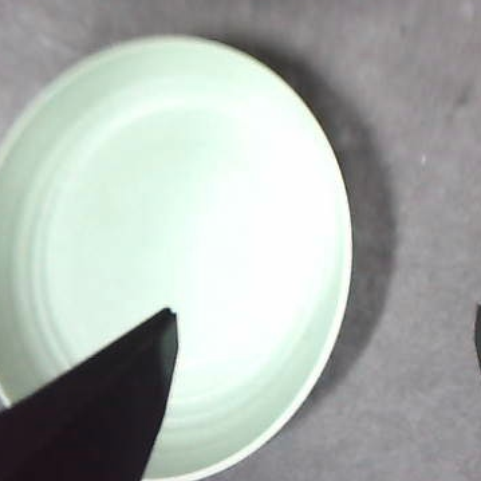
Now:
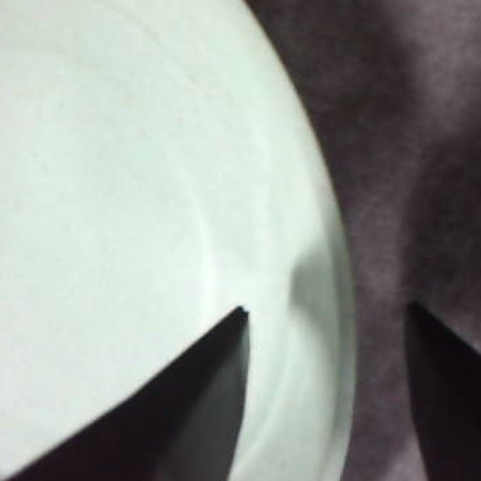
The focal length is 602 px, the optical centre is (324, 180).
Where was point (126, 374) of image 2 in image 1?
[227, 306]
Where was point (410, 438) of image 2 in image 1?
[382, 313]
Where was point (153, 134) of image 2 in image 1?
[252, 173]
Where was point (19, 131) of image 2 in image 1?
[179, 181]
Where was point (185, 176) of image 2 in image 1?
[268, 191]
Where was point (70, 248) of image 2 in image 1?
[200, 239]
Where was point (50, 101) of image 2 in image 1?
[198, 163]
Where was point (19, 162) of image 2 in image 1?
[176, 197]
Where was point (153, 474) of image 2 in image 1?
on the gripper
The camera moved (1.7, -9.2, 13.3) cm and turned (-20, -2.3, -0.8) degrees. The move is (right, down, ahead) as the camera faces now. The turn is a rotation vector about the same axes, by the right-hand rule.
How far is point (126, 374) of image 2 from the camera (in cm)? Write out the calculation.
In image 1: (227, 306)
Lens distortion: small
With the camera's turn undone = (227, 306) rotated by (20, 2.3, 0.8) degrees = (253, 92)
Shift in y = 92 - 374 = -282 px
Pixels from centre = 92 - 180 = -88 px
Depth = (focal length · move down - pixels from centre · move ahead) / shift = (602 · (-9.2) - (-88) · 13.3) / (-282) = (-5538.4 - (-1170.4)) / (-282) = -4368 / (-282) = 15.5 cm
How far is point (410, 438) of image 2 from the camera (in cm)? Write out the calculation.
In image 1: (382, 313)
Lens distortion: small
With the camera's turn undone = (382, 313) rotated by (20, 2.3, 0.8) degrees = (405, 101)
Shift in y = 101 - 438 = -337 px
Pixels from centre = 101 - 180 = -79 px
Depth = (focal length · move down - pixels from centre · move ahead) / shift = (602 · (-9.2) - (-79) · 13.3) / (-337) = (-5538.4 - (-1050.7)) / (-337) = -4487.7 / (-337) = 13.3 cm
